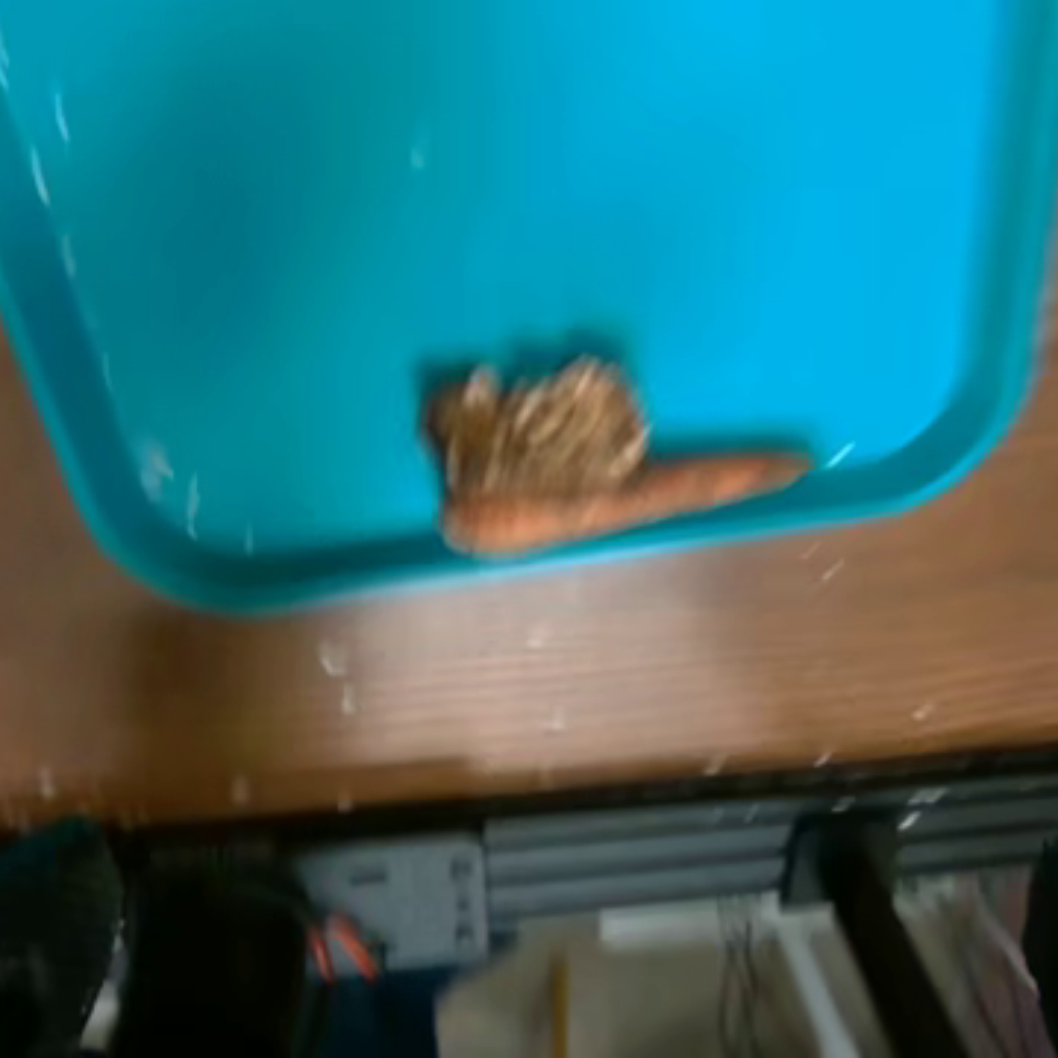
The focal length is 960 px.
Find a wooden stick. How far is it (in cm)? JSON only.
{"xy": [680, 486], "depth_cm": 31.3}
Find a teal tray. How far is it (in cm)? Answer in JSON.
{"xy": [310, 201], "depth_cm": 26.9}
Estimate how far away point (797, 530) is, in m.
0.346
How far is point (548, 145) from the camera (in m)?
0.271
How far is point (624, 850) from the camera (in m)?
0.392
